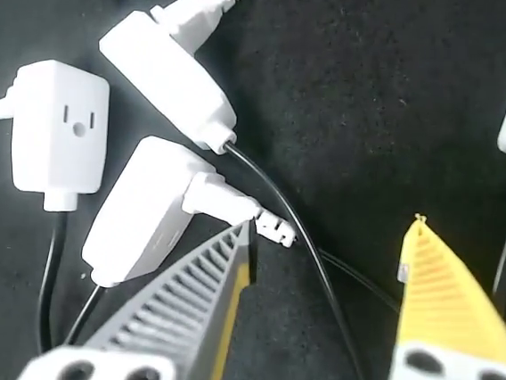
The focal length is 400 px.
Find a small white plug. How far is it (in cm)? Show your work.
Pixel: (56, 101)
Edges: (56, 61), (56, 210)
Size in the image = 210 - 61 = 149 px
Physical size ≈ 5.6 cm
Distance from the camera = focal length × physical size / size in the image = 400 × 5.6 / 149 = 15.0 cm
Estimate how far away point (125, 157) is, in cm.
16.8
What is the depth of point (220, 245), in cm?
11.1
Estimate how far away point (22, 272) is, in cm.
17.7
